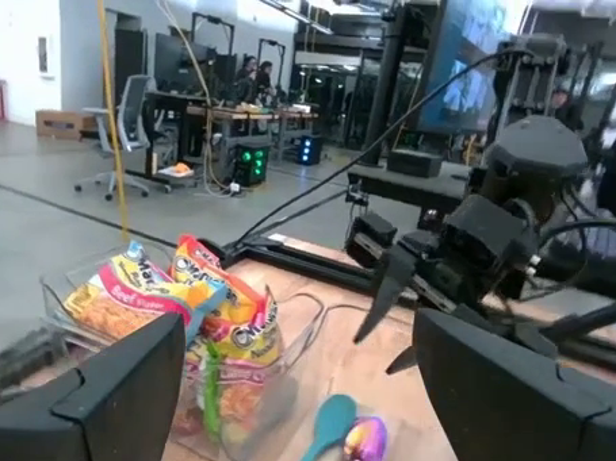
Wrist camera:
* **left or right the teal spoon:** right
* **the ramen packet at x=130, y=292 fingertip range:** 0.327 m
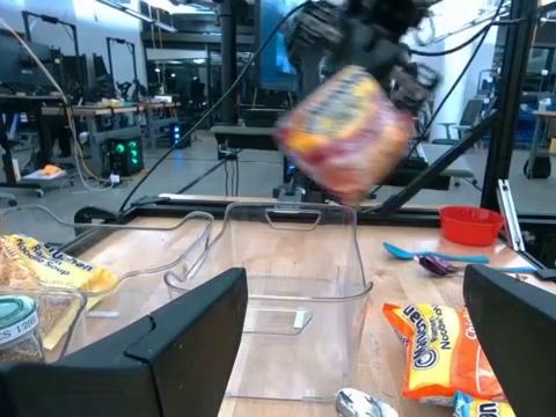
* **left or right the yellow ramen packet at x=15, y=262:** left
